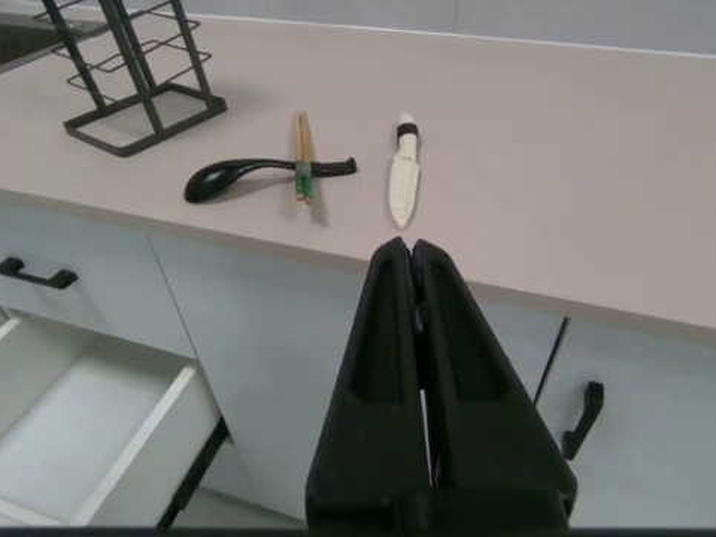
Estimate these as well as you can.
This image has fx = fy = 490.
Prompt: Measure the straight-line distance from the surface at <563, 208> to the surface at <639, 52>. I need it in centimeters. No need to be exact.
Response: Approximately 51 centimeters.

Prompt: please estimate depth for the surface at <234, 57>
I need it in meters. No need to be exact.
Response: About 0.75 meters.

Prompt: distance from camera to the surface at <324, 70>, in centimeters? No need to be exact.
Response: Approximately 71 centimeters.

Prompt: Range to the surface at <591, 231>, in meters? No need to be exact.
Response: About 0.41 meters from the camera.

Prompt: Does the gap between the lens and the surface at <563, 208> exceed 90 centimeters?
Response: nope

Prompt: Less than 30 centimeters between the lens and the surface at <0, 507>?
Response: nope

